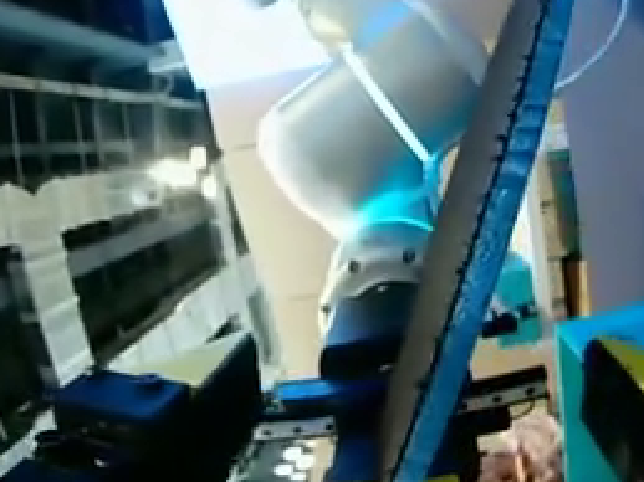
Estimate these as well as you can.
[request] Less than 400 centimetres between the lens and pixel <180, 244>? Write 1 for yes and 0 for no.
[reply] 0
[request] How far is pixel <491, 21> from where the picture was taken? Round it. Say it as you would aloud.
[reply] one hundred ninety centimetres
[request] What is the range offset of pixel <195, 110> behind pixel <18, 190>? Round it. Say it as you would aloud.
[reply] two hundred forty centimetres
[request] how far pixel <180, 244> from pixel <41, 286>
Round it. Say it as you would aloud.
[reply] two hundred thirty centimetres
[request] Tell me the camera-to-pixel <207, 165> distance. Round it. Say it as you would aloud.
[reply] six hundred sixty-six centimetres
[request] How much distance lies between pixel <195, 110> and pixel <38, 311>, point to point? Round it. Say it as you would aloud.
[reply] three hundred forty-one centimetres
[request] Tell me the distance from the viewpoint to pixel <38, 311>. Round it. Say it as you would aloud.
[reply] four hundred twenty-five centimetres
